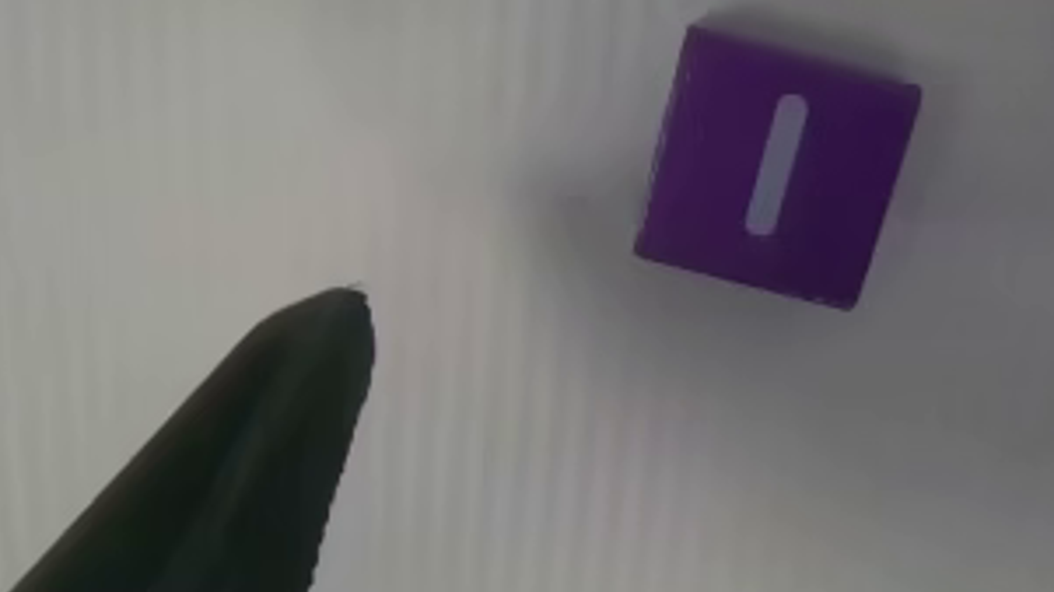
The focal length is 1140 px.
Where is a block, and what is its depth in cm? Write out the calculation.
Position in the image: (782, 127)
Edges: (744, 282), (807, 52)
Span in pixels = sqrt((807 - 744)^2 + (282 - 52)^2) = 238 px
Actual span: about 2.9 cm
Depth = focal length * actual span / span in pixels = 1140 * 2.9 / 238 = 13.9 cm
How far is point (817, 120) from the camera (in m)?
0.136
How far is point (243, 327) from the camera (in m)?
0.162
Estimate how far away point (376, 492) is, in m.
0.169
